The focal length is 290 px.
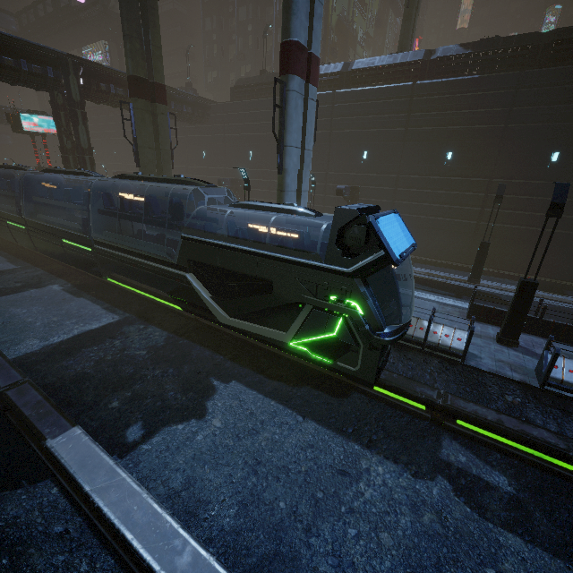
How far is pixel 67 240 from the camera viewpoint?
50.7ft

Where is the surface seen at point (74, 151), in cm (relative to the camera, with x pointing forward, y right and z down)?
(2281, -1686, -1073)

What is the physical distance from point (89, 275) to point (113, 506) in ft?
53.1

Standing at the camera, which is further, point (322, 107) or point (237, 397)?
point (322, 107)

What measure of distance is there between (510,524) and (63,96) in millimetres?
30848

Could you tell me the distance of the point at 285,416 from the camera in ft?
27.1

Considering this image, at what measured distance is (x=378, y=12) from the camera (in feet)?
138

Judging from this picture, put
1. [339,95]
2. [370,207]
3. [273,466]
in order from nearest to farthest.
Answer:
1. [273,466]
2. [370,207]
3. [339,95]

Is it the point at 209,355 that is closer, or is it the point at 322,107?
the point at 209,355

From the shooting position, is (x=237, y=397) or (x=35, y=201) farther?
(x=35, y=201)

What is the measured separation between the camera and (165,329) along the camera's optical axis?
40.7ft

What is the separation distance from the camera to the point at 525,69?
1708 cm

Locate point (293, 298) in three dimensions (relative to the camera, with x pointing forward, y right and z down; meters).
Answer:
(8.32, 0.20, 0.35)

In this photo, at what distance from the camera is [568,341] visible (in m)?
10.9

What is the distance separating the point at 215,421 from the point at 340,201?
69.9 feet

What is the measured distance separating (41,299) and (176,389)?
10832mm

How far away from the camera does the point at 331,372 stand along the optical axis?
9.96 meters

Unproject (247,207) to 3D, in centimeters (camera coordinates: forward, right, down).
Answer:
(969, -132, -268)

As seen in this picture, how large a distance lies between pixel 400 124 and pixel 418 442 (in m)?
21.3

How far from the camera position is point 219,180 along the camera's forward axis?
26.8 metres

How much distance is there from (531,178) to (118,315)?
998 inches

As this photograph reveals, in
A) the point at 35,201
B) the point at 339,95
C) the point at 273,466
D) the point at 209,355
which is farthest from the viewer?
the point at 339,95

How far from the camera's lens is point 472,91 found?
18.4 m
